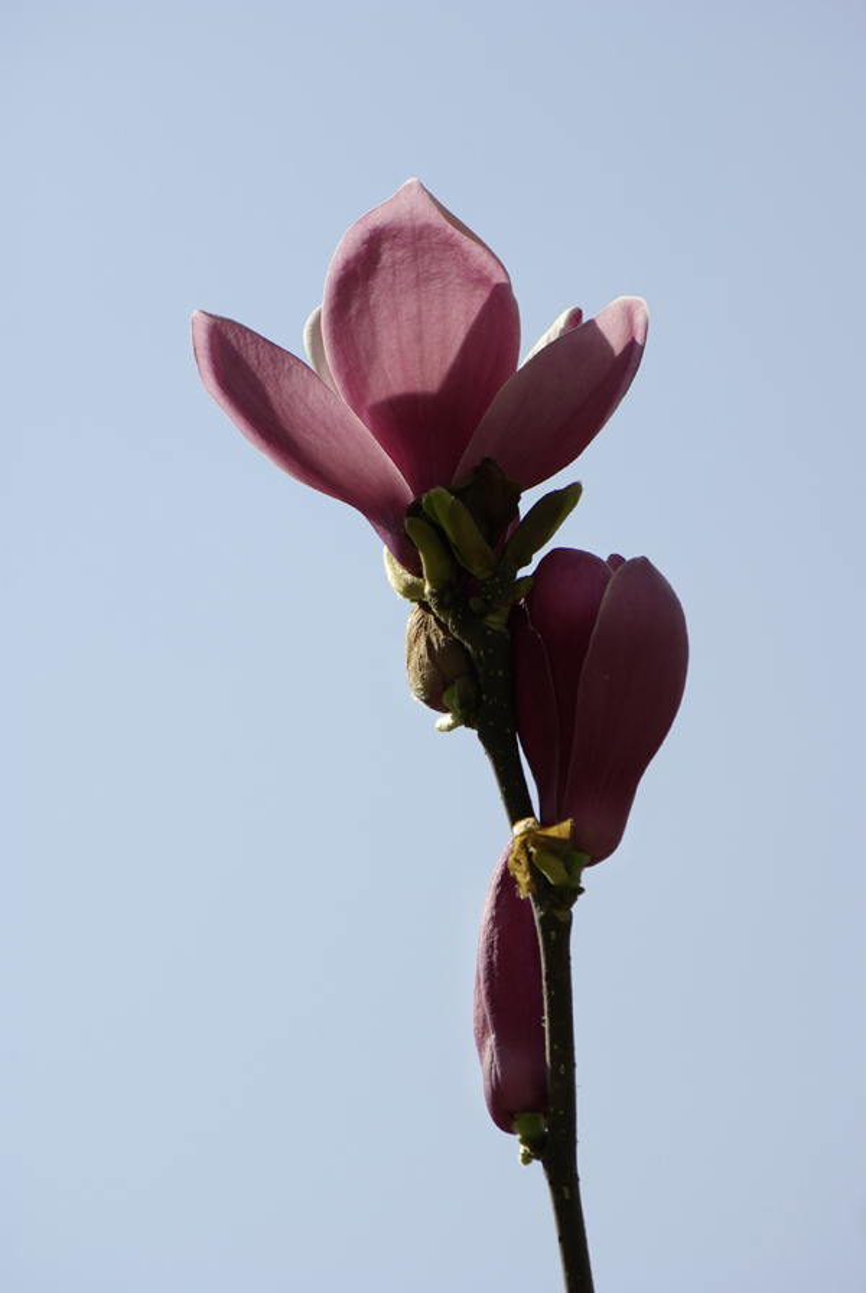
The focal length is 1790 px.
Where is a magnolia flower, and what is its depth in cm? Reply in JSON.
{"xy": [417, 370], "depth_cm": 43.3}
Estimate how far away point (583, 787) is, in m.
0.413
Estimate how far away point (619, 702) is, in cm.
41.0
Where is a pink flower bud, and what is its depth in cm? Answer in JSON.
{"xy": [595, 687], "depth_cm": 41.0}
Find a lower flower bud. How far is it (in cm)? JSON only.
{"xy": [510, 1006], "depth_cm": 43.4}
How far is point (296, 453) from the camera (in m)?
0.436
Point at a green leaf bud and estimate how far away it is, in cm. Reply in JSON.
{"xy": [540, 524], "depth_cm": 44.0}
